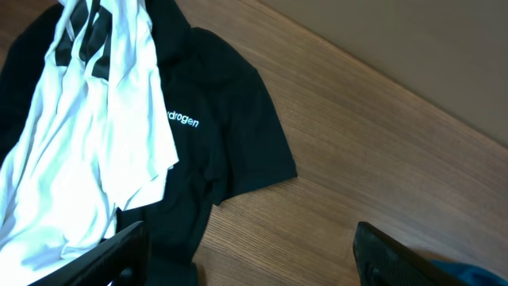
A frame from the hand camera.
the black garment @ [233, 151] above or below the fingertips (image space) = above
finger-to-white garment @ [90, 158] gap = 0.279 metres
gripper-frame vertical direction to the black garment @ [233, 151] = down
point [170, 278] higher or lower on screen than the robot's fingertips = lower
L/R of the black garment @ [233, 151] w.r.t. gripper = left
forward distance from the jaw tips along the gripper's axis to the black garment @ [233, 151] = 0.250 metres
